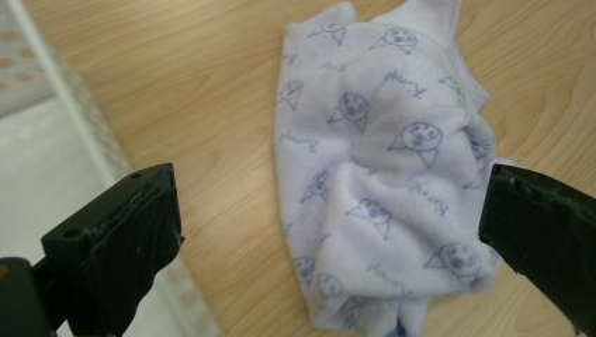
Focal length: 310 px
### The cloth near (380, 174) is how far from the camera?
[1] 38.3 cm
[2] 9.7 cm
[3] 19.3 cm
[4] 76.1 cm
3

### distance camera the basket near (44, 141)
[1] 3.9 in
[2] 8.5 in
2

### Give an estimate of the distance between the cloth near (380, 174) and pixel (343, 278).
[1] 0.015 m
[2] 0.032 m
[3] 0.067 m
3

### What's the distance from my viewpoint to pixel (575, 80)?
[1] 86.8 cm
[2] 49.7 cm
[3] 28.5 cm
3

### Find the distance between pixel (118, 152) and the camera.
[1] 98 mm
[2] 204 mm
2

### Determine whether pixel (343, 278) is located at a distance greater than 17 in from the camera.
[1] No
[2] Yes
1

